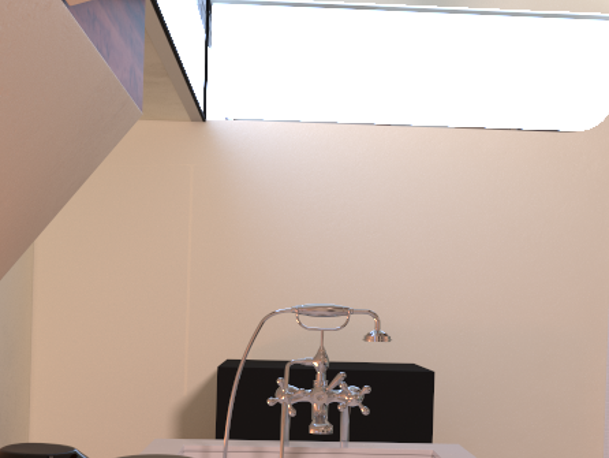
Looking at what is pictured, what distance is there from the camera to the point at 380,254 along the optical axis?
596 cm

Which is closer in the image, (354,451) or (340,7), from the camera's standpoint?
(354,451)

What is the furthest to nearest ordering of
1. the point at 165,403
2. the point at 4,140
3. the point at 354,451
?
the point at 165,403 > the point at 354,451 > the point at 4,140

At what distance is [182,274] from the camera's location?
594 centimetres

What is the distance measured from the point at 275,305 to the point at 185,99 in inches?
45.2

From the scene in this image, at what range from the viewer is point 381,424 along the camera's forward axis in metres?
4.80

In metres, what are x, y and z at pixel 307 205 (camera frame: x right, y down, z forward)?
(0.02, -0.11, 5.98)

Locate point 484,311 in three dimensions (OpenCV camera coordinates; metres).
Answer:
(0.89, 0.41, 5.95)

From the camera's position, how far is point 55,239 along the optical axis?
5.94 m

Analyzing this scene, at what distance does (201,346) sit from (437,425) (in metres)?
1.23

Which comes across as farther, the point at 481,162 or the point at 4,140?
the point at 481,162

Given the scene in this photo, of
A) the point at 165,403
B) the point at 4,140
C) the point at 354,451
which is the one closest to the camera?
the point at 4,140

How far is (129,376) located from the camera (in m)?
5.90

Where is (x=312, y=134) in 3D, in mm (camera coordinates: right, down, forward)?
(40, -458, 6009)

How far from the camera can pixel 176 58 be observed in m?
4.53

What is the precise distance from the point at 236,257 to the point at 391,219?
2.56ft

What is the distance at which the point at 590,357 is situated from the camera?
5.94 metres

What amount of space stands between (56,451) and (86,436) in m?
4.89

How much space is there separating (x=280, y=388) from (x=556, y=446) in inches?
134

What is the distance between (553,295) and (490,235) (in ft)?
1.42

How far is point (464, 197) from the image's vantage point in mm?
5989

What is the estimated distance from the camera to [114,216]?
5956 mm
